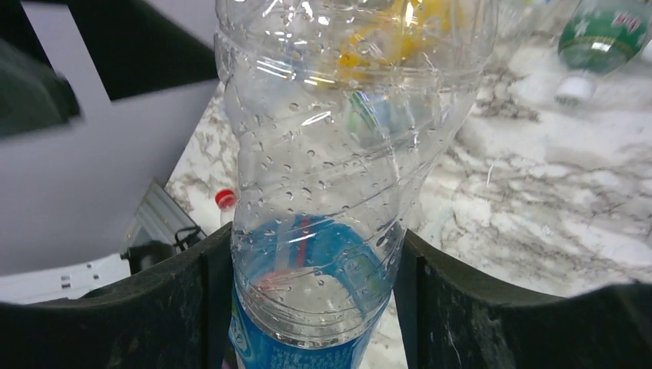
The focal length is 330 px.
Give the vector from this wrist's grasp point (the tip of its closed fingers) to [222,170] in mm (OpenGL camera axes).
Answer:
(-186, 49, -458)

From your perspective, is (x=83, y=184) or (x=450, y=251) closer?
(x=450, y=251)

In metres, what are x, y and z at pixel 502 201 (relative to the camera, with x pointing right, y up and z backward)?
(0.188, -0.015, -0.359)

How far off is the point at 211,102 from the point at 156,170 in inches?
7.51

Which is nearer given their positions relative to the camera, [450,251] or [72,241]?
[450,251]

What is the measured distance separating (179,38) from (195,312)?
0.437 ft

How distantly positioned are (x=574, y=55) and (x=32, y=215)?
2.718 ft

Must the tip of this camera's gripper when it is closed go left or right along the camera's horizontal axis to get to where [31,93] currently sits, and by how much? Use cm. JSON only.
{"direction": "left", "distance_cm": 6.6}

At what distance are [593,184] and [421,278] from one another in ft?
1.06

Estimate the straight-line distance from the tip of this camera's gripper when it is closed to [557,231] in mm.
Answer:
295

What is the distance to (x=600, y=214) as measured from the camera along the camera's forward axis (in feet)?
1.03

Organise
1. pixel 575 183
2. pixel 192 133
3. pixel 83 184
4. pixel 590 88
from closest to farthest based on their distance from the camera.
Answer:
pixel 590 88
pixel 575 183
pixel 83 184
pixel 192 133

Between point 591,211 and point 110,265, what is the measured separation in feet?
1.79

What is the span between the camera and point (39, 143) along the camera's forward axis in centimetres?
54.5

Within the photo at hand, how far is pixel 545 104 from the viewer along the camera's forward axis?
0.36 m

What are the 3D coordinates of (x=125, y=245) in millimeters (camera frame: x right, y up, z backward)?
(-440, -128, -718)

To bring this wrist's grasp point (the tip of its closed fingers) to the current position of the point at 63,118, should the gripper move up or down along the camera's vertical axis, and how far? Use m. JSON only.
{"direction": "up", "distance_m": 0.036}

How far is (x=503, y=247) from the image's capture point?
1.145 ft

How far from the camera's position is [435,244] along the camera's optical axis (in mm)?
386

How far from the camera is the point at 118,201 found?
68.3cm

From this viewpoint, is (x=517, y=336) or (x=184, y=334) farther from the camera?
(x=184, y=334)

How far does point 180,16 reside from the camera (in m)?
0.60

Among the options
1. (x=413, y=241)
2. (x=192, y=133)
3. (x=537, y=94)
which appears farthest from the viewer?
(x=192, y=133)

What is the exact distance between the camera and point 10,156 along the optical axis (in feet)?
1.73

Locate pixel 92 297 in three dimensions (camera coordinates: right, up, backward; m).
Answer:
(-0.053, -0.025, -0.073)

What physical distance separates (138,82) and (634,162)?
410 millimetres

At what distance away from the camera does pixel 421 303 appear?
0.316 ft
